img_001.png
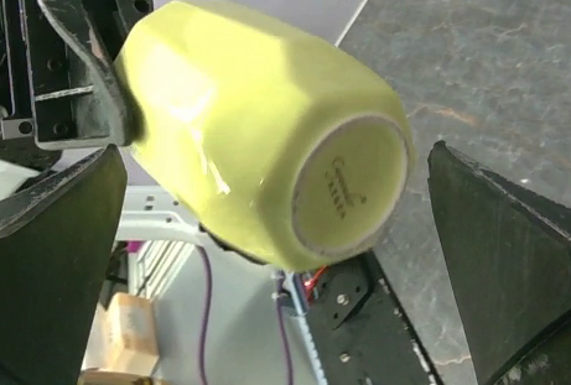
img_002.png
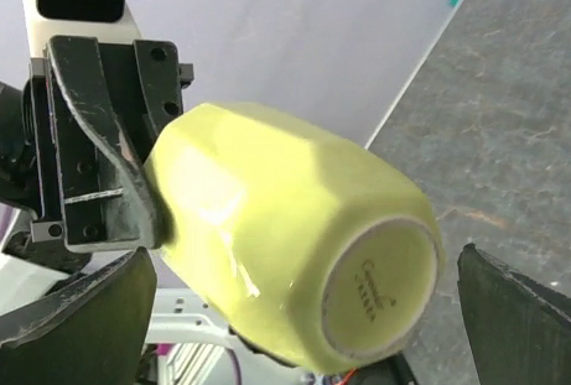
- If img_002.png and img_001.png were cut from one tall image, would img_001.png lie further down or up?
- Down.
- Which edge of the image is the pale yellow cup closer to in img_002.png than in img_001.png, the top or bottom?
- Bottom.
